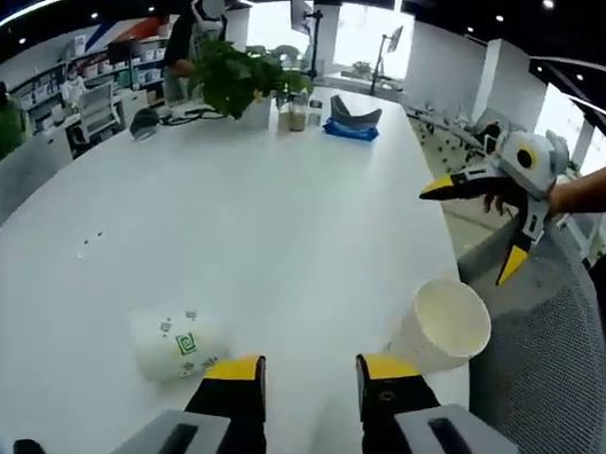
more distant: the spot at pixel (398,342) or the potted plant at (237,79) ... the potted plant at (237,79)
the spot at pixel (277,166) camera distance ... 52.9 centimeters
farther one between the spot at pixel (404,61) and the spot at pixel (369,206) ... the spot at pixel (404,61)
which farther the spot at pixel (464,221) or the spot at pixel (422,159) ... the spot at pixel (464,221)
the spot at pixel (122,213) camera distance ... 36.8 centimeters
